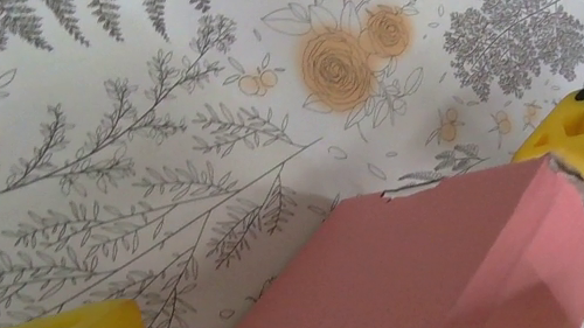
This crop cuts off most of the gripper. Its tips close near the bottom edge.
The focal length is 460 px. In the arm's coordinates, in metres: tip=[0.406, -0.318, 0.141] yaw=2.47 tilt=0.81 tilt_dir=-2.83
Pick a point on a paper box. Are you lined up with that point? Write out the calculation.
Paper box: pixel (430, 309)
Going straight down, the gripper lands at: (228, 278)
Error right in the image ≈ 0.012 m
Error up in the image ≈ 0.001 m
Image right, in the arm's axes = (cos(yaw), sin(yaw)) = (cos(2.47), sin(2.47)) = (-0.783, 0.622)
Image up, in the arm's axes = (-sin(yaw), cos(yaw)) = (-0.622, -0.783)
Move = error right × image right + error up × image up = 0.012 × (-0.783, 0.622) + 0.001 × (-0.622, -0.783) = (-0.010, 0.007) m
Target = tip + move = (0.406, -0.318) + (-0.010, 0.007) = (0.396, -0.311) m
Length of the move = √((-0.010)² + 0.007²) = 0.012 m
Lined up (within 0.02 m)? 0.012 < 0.02, so yes
